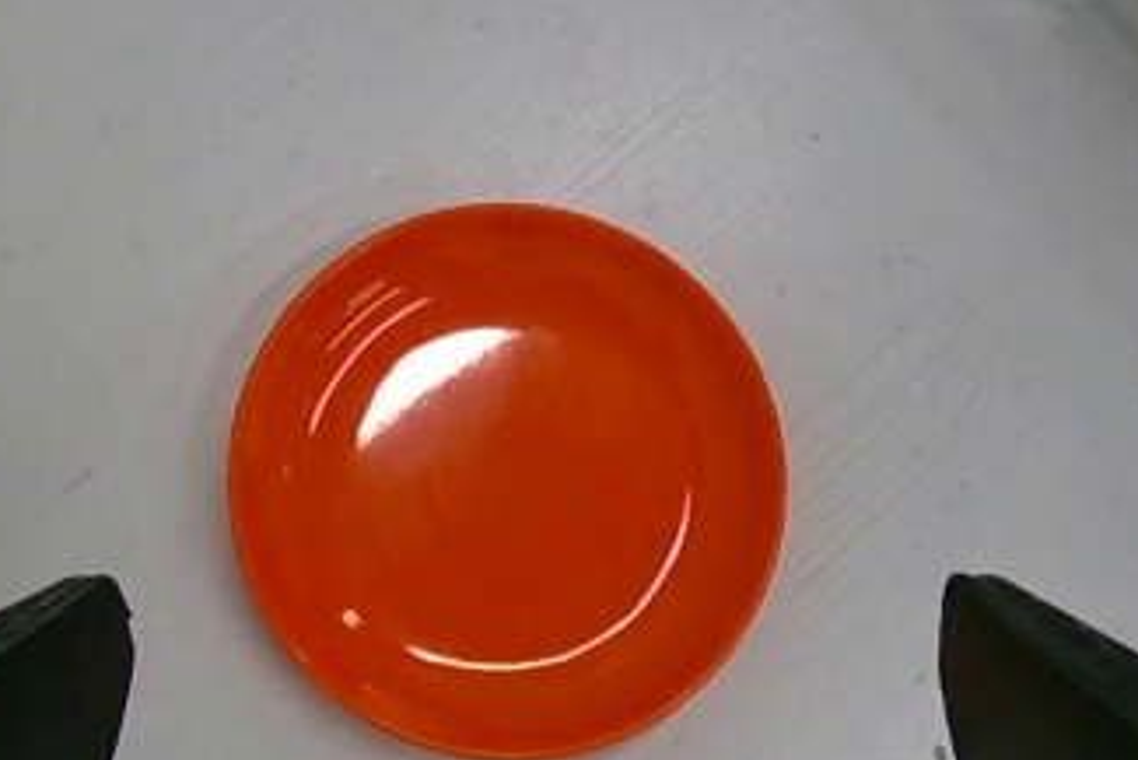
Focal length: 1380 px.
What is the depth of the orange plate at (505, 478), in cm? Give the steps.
Physical span: about 15.1 cm
Edges: (229, 483), (786, 483)
Apparent span = 786 - 229 = 557 px
Distance from the camera = focal length * physical span / apparent span = 1380 * 15.1 / 557 = 37.4 cm
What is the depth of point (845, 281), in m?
0.41
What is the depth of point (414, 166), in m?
0.39
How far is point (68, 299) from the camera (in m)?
0.37
